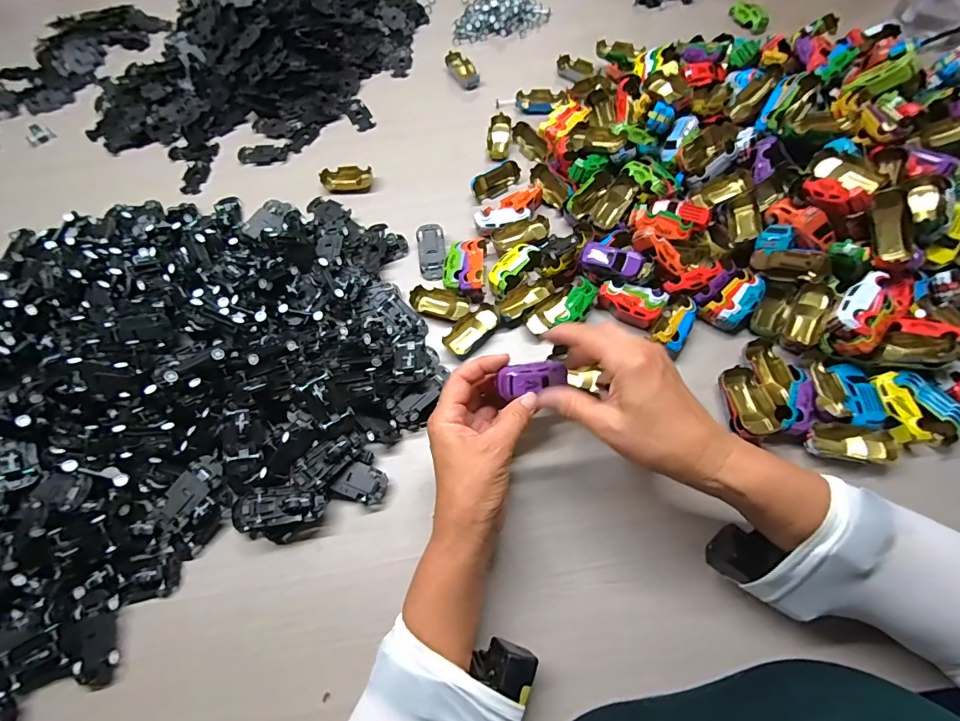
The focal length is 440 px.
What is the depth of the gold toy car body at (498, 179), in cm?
52.8
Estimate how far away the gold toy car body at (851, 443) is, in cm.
37.4
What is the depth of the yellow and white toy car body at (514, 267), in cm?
47.0
